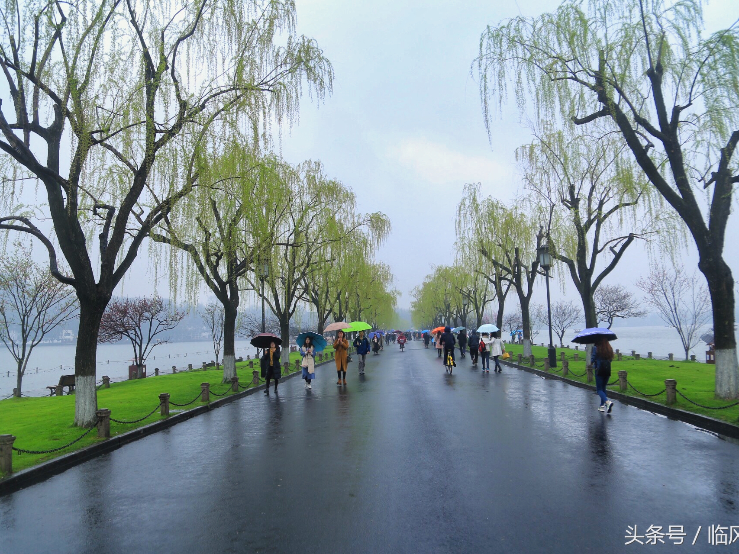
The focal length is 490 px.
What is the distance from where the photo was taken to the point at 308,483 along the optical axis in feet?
20.2

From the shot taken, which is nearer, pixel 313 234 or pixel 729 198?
pixel 729 198

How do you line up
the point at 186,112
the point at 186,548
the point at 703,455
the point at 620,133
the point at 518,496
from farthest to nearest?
the point at 620,133
the point at 186,112
the point at 703,455
the point at 518,496
the point at 186,548

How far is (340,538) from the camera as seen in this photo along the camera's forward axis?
175 inches

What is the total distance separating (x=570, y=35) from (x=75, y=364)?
13.2 metres

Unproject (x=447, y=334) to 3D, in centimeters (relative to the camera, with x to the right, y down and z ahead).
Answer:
(365, 268, 2287)

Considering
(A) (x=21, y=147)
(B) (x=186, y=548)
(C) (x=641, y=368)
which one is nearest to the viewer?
(B) (x=186, y=548)

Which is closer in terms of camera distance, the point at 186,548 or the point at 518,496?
the point at 186,548

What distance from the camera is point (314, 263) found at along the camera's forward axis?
25.7 metres

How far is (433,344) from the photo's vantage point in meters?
64.3

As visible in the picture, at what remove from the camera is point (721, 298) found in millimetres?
10570

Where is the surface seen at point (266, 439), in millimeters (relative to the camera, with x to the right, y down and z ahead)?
(-1869, 2956, 9003)

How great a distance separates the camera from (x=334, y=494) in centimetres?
569

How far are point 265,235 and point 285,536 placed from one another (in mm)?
11077

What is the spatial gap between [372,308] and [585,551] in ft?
205

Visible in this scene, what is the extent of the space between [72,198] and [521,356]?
21.7 metres

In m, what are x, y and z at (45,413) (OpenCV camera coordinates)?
(-8.73, 3.68, 13.54)

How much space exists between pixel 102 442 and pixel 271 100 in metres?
8.96

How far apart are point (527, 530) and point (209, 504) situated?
3.43m

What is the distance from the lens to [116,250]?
11.0m

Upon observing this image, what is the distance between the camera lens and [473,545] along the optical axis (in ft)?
13.7

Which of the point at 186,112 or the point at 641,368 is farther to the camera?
the point at 641,368

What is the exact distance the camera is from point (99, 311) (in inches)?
424
